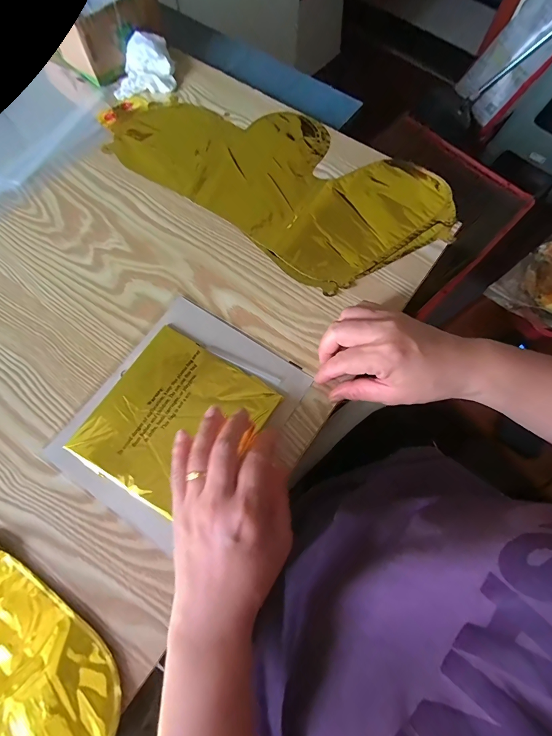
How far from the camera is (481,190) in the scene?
2.610 feet

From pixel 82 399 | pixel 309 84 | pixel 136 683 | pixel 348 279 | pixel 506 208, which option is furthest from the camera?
pixel 506 208

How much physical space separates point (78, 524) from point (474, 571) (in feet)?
0.967

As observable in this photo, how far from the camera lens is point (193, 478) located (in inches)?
10.01

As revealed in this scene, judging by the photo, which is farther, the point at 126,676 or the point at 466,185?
the point at 466,185

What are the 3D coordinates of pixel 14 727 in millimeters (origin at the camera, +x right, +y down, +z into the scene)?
(-180, 248, 240)

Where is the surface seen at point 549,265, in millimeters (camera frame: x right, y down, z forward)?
(543, -205, 692)

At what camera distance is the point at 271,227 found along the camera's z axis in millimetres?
398

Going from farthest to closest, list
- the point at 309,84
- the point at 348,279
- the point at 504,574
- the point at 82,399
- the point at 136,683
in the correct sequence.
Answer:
the point at 309,84, the point at 348,279, the point at 82,399, the point at 136,683, the point at 504,574

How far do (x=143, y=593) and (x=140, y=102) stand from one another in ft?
1.886

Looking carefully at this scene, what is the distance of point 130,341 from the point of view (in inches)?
13.77

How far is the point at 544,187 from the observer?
1539 millimetres

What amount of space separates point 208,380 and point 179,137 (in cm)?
33.6

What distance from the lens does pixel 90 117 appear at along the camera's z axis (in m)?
0.468

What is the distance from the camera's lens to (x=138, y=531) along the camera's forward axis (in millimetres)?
287

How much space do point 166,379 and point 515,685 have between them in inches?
11.84

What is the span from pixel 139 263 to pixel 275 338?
17.4 cm

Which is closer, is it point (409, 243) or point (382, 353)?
point (382, 353)

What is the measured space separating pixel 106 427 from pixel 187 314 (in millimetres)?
131

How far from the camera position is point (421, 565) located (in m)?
0.238

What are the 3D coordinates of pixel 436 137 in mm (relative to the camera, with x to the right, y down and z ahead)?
(367, -529, 797)

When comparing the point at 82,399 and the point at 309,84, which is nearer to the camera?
the point at 82,399

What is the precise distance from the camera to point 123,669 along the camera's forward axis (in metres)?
0.254
